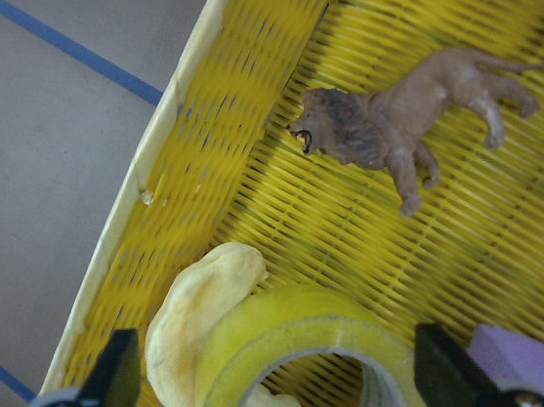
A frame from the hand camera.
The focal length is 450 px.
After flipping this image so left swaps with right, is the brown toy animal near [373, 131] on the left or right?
left

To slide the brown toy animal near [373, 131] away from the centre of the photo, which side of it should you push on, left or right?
left

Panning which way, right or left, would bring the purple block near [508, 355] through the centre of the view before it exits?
right

